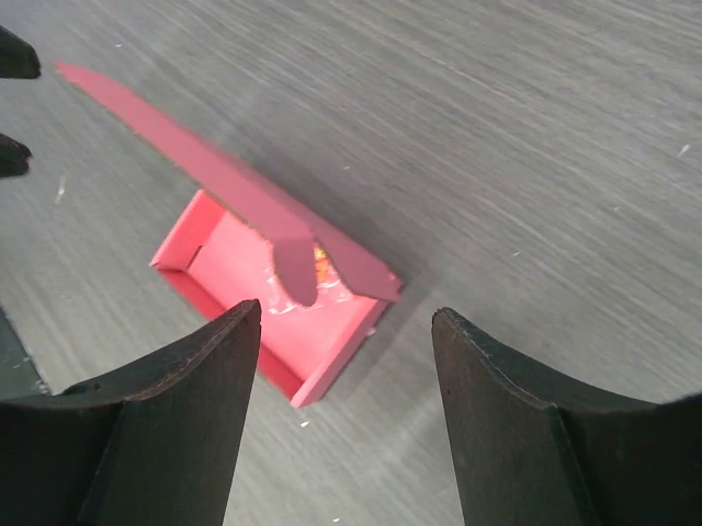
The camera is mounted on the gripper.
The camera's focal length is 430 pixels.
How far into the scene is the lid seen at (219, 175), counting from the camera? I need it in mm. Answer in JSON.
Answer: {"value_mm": 138}
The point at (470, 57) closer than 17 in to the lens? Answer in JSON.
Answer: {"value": true}
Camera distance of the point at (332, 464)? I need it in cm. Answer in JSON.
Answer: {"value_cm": 22.2}
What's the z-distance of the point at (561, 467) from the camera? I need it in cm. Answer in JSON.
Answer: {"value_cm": 6.0}
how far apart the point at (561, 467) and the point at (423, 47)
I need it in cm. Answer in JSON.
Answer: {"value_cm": 24.4}
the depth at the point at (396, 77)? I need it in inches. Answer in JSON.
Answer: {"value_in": 9.9}
